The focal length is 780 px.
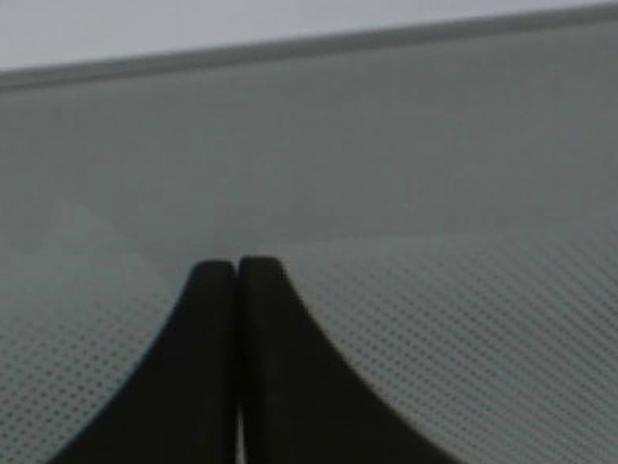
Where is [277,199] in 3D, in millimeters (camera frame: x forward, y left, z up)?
(125, 5, 5)

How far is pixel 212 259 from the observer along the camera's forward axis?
5.03 inches

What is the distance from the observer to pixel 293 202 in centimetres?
12.6

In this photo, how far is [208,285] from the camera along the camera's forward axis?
0.354 feet

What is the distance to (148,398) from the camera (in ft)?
0.271

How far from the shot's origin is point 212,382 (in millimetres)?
87

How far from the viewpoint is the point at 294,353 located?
0.092 meters

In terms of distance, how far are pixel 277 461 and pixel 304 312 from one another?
0.031 meters

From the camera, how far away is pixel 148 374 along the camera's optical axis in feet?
0.286

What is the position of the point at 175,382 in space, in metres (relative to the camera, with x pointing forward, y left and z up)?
(0.086, 0.014, -0.016)

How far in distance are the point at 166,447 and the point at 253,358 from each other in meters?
0.021

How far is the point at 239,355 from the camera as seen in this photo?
0.104 metres

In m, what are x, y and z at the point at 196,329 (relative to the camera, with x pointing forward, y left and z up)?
(0.096, 0.014, -0.012)

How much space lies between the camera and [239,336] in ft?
0.337
